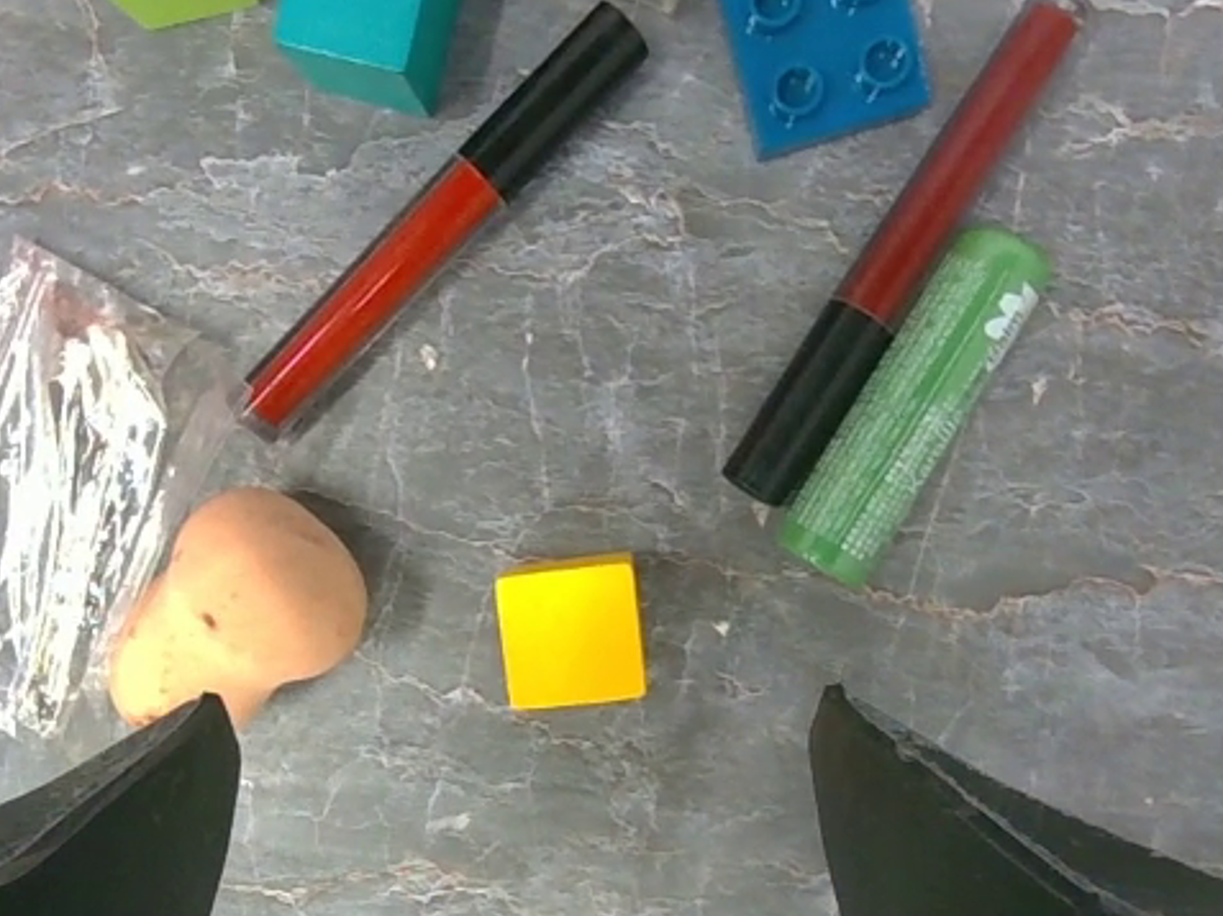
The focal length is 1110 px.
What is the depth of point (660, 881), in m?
0.232
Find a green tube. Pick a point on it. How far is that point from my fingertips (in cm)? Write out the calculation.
Where the fingertips would meet: at (521, 721), depth ≈ 15.0 cm
Green tube: at (875, 470), depth ≈ 19.9 cm
Ahead = object depth - fingertip depth = 19.9 - 15.0 = 4.9 cm
Right of the fingertips ≈ 6.3 cm
Down from the fingertips ≈ -3.9 cm
Distance = √(ahead² + right² + down²) = √(4.9² + 6.3² + (-3.9)²) = 8.9 cm
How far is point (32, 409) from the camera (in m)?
0.225
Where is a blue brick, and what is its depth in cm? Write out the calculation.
Pixel: (837, 47)
Edge pixels: (736, 70), (915, 26)
Size in pixels = √((915 - 736)² + (70 - 26)²) = 184 px
True size ≈ 3.2 cm
Distance = focal length · true size / size in pixels = 1110 · 3.2 / 184 = 19.3 cm
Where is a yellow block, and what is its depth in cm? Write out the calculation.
Pixel: (573, 632)
Edge pixels: (562, 560), (578, 705)
Size in pixels = √((578 - 562)² + (705 - 560)²) = 146 px
True size ≈ 2.7 cm
Distance = focal length · true size / size in pixels = 1110 · 2.7 / 146 = 20.5 cm
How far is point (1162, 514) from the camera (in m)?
0.213
